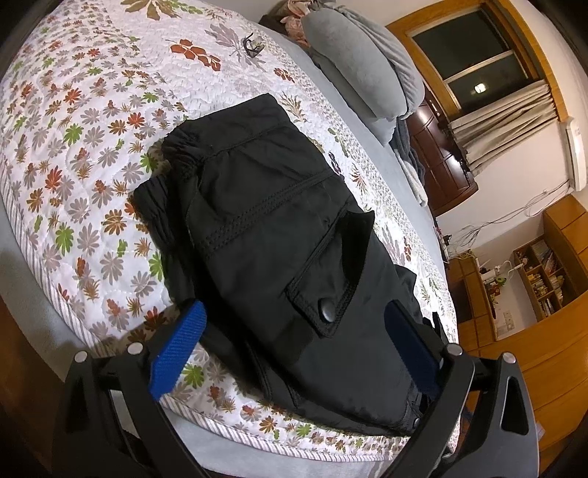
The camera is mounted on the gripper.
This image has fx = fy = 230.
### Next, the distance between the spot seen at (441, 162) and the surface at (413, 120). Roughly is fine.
46 cm

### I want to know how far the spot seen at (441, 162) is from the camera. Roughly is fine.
About 168 cm from the camera.

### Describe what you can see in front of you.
A black garment lies folded on a bed covered with a white bedspread printed with colourful flowers and leaves, and your gripper's two fingers are at the near edge of the bed. Grey bedding is piled farther back on the bed. Beyond it are a window with a curtain, wooden furniture and small shelves holding various items.

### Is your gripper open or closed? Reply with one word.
Open

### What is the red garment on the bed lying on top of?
The garment is black, not red, and it lies on a floral bedspread.

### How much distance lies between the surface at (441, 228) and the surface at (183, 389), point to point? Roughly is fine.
Roughly 259 cm in a straight line.

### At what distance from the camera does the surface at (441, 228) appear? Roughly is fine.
It's about 208 cm away.

